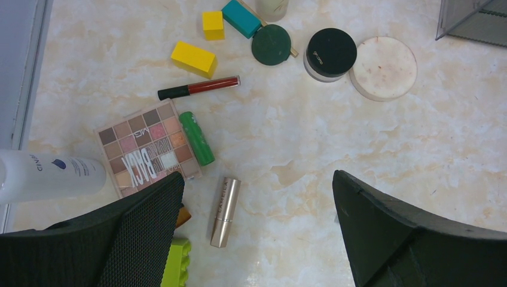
If the black compact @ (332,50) is nudged a bit to the right in the camera view, does the horizontal gap between it and the teal block @ (238,16) shrink?
No.
Turned upside down by a half turn, would the image show the black compact in its left half?
Yes.
